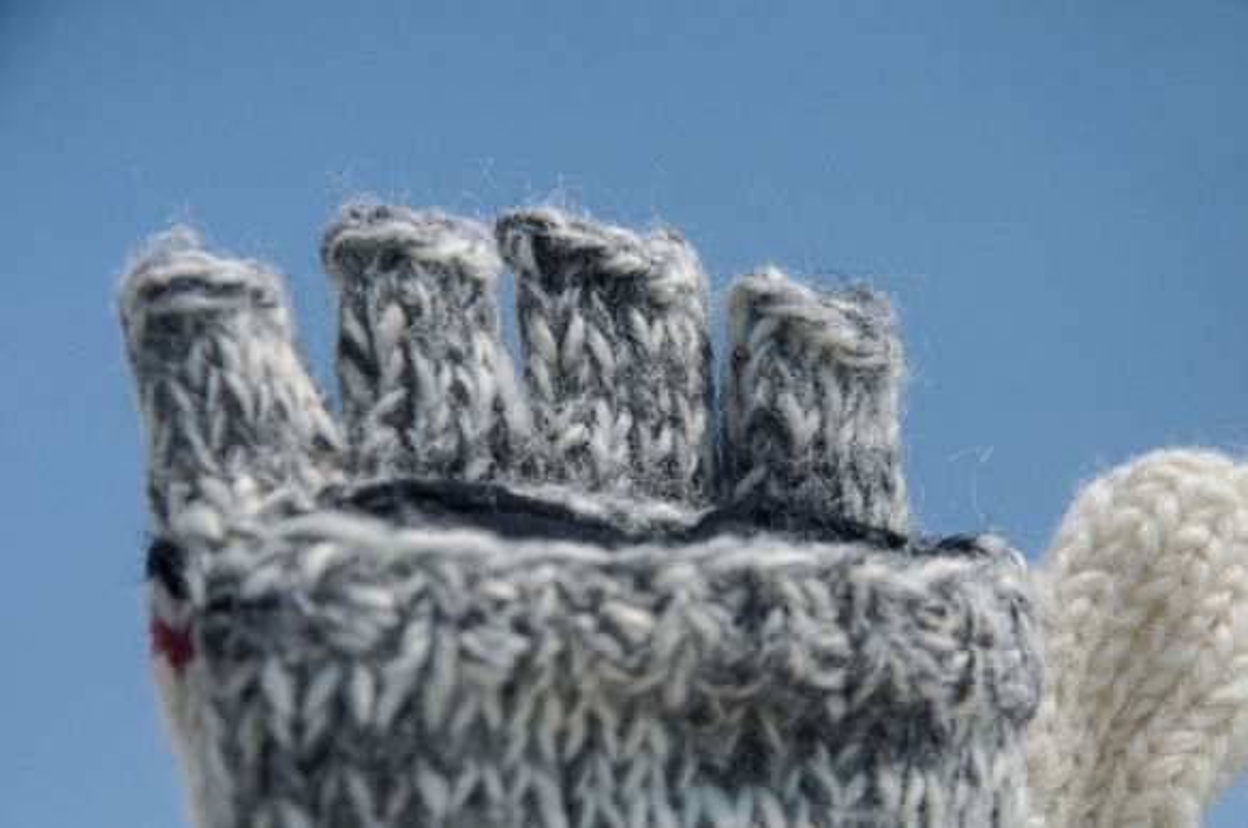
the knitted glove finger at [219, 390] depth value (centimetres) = 20
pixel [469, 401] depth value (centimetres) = 22
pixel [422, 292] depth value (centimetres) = 22
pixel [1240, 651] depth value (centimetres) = 24
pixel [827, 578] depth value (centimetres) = 20
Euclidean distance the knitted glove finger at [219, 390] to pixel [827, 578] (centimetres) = 7
